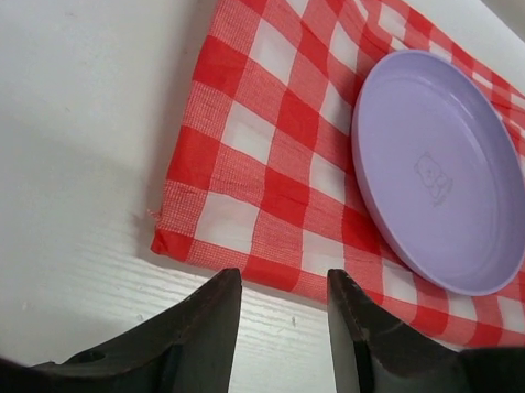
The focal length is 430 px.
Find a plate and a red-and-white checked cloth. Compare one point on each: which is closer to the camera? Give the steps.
Plate: pixel (439, 175), depth ≈ 35.4 cm
Red-and-white checked cloth: pixel (263, 200), depth ≈ 23.9 cm
Depths: 23.9 < 35.4
Closer: red-and-white checked cloth
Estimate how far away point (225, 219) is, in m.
0.223
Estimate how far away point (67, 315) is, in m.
0.192
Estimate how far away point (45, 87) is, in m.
0.209
